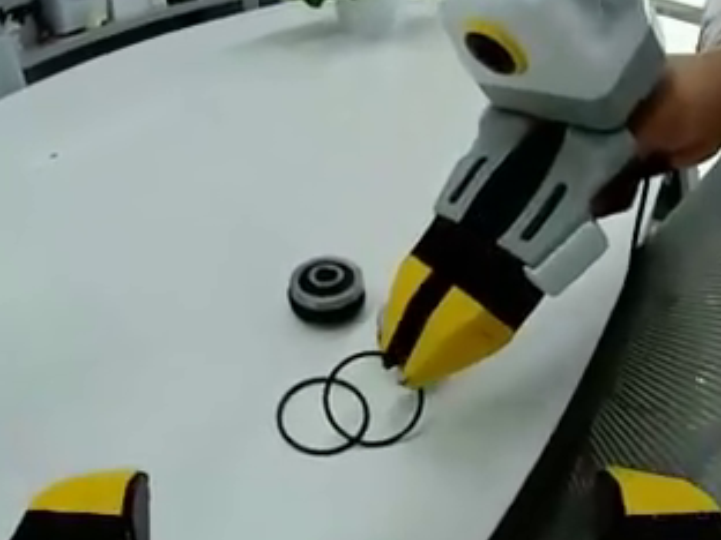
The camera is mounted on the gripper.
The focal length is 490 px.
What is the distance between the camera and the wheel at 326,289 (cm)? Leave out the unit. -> 26.5
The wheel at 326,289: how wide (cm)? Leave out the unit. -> 4.3
